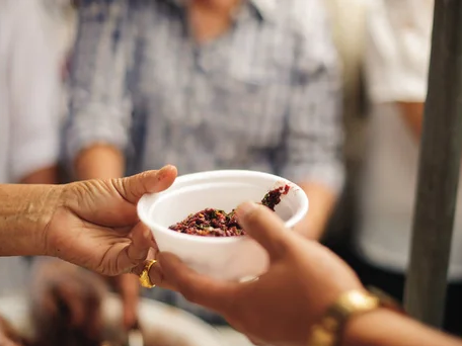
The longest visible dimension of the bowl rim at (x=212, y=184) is 12.3 centimeters.
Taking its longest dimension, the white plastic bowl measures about 12.0 centimeters.
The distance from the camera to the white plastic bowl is 68.1 centimeters.
